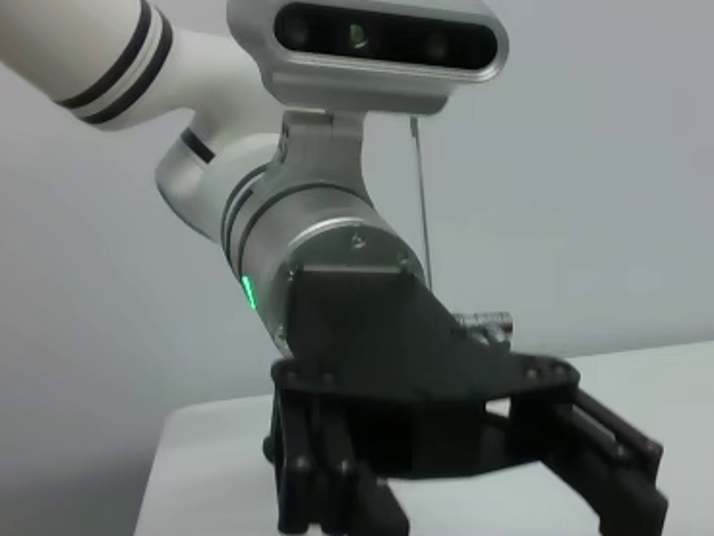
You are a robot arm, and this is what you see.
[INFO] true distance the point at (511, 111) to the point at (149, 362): 0.304 meters
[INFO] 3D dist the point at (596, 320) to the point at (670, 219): 0.090 meters
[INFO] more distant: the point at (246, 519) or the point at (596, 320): the point at (596, 320)
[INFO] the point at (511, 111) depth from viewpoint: 0.811 meters
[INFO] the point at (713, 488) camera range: 0.560 meters
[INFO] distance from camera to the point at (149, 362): 0.819 meters
